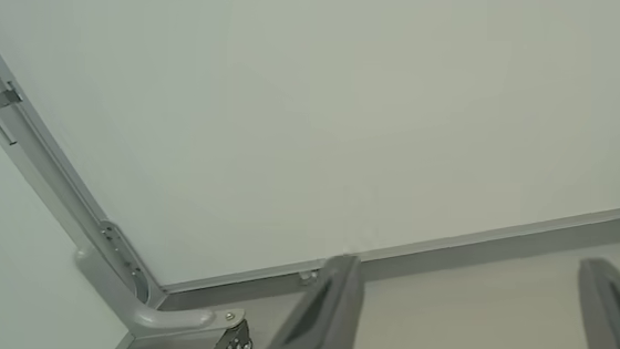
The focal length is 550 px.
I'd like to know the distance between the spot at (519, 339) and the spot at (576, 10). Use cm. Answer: Close to 46.2 cm.
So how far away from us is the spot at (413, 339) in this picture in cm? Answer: It's about 82.3 cm away.
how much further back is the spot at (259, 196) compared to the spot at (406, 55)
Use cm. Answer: The gap is 19.1 cm.
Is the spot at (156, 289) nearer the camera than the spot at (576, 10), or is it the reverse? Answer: The spot at (576, 10) is nearer.
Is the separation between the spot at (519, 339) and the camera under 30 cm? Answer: No.
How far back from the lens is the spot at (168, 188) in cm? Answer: That's 101.8 cm.
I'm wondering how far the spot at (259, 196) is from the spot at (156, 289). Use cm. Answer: Roughly 32.4 cm in a straight line.
